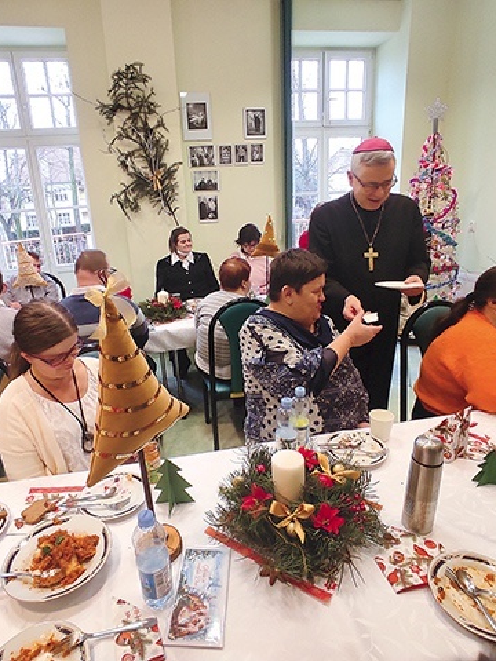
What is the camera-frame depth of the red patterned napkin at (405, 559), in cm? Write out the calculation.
Edge pixels: (421, 536), (395, 593)
Physical size across the line of sight ≈ 13.6 cm
Size in the image = √((421 - 395)² + (593 - 536)²) = 63 px
Focal length ≈ 390 px
Depth = focal length · physical size / size in the image = 390 · 13.6 / 63 = 84.2 cm
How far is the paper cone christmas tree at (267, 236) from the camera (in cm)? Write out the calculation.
Edge pixels: (269, 215), (252, 256)
Physical size across the line of sight ≈ 34.3 cm
Size in the image = √((269 - 252)² + (256 - 215)²) = 44 px
Depth = focal length · physical size / size in the image = 390 · 34.3 / 44 = 304.0 cm
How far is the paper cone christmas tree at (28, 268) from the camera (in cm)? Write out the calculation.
Edge pixels: (21, 244), (21, 288)
Physical size across the line of sight ≈ 34.9 cm
Size in the image = 288 - 244 = 44 px
Depth = focal length · physical size / size in the image = 390 · 34.9 / 44 = 309.3 cm
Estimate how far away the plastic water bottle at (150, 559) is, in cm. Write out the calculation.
Edge pixels: (144, 508), (162, 609)
Physical size across the line of sight ≈ 20.3 cm
Size in the image = √((162 - 144)² + (609 - 508)²) = 103 px
Depth = focal length · physical size / size in the image = 390 · 20.3 / 103 = 76.9 cm
